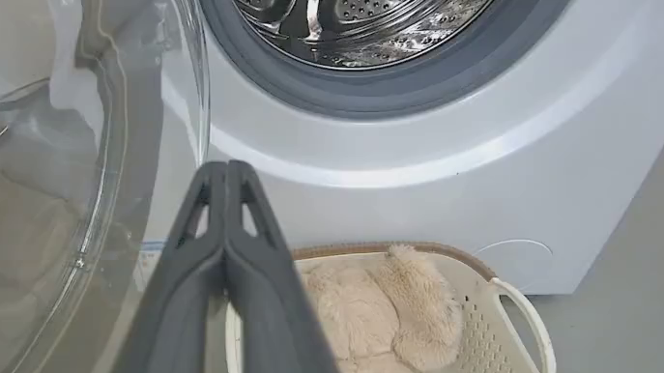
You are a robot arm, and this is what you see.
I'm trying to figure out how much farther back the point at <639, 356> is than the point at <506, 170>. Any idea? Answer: around 0.147 metres
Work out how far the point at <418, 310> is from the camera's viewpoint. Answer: around 0.523 metres
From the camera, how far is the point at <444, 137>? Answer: around 0.536 metres
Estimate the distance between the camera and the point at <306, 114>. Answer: around 0.499 metres
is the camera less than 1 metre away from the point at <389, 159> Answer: yep
